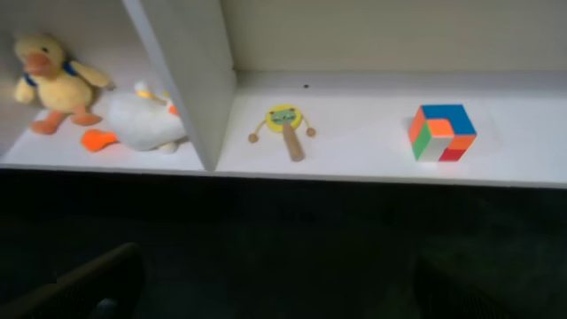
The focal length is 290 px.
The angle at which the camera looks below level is 54 deg.
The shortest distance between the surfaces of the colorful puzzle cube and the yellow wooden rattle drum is 122 millimeters.
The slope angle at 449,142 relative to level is 89 deg.
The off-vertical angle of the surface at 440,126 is 88 deg.
